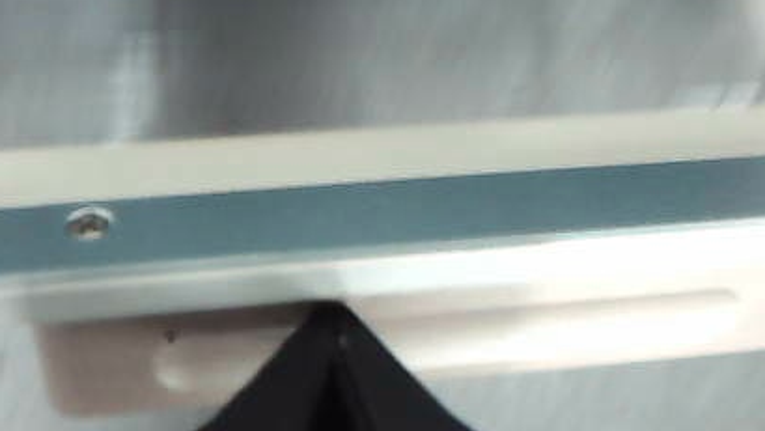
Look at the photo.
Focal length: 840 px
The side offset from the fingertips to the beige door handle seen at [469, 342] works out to 0.024 m to the right.
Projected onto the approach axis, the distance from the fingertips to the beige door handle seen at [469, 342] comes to 0.028 m.
